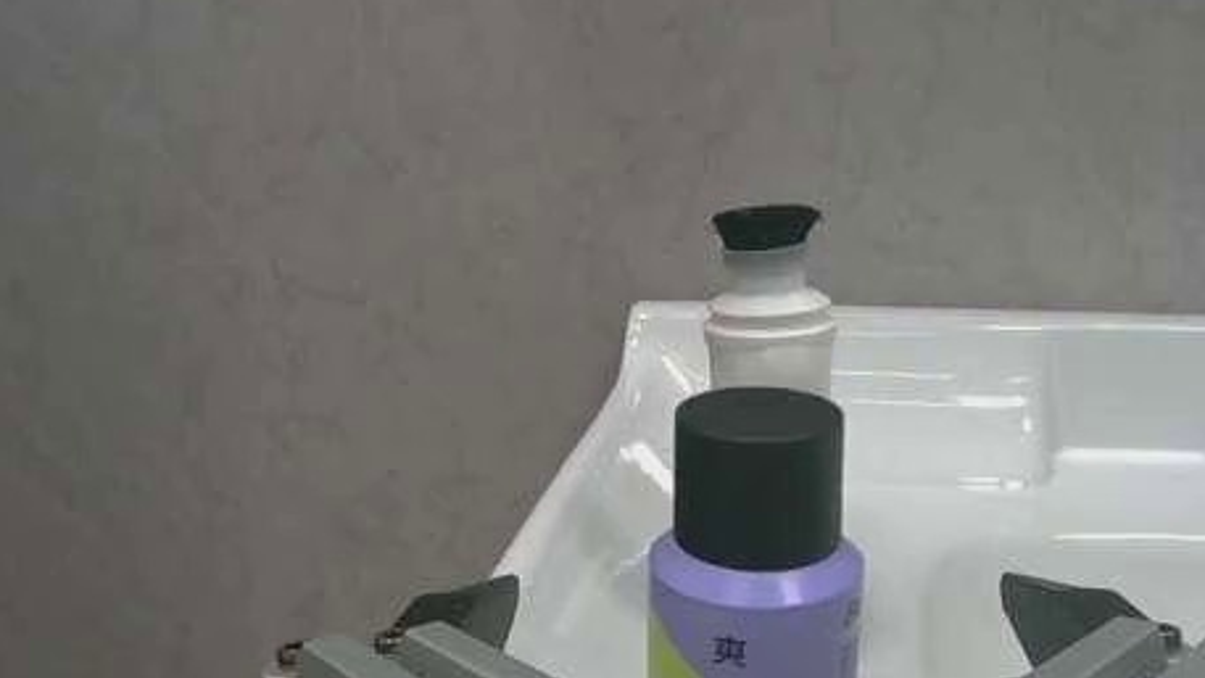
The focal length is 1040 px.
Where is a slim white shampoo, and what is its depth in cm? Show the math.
Location: (765, 312)
Edge pixels: (707, 300), (829, 300)
Apparent size = 829 - 707 = 122 px
Physical size ~ 3.5 cm
Distance = focal length * physical size / apparent size = 1040 * 3.5 / 122 = 29.8 cm
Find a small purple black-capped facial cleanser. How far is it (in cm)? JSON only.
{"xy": [755, 550], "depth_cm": 19.7}
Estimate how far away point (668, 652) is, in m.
0.20
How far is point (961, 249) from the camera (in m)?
0.55
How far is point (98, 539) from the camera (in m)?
0.64
